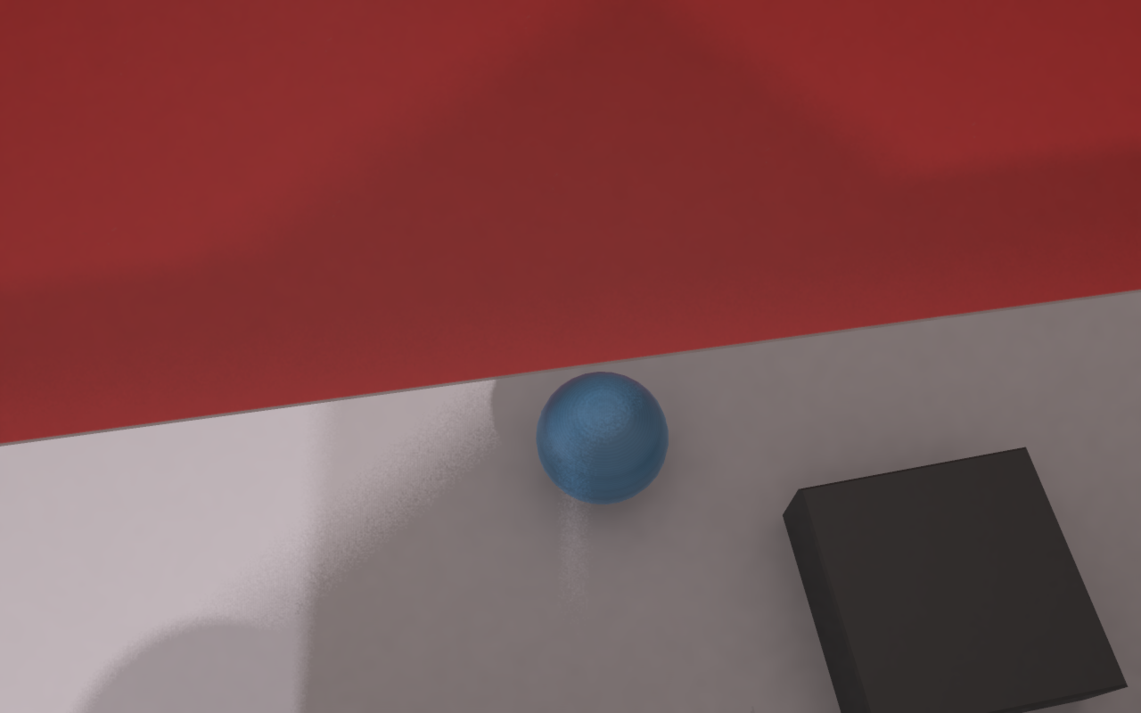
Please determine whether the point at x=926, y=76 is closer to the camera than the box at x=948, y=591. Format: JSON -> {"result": false}
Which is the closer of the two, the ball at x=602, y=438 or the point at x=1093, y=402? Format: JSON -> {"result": "ball at x=602, y=438"}
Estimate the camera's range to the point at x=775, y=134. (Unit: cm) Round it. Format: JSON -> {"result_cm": 116}
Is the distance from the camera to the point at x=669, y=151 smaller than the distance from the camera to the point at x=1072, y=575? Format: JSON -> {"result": false}
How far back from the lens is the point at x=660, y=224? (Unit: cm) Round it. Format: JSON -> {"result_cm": 110}
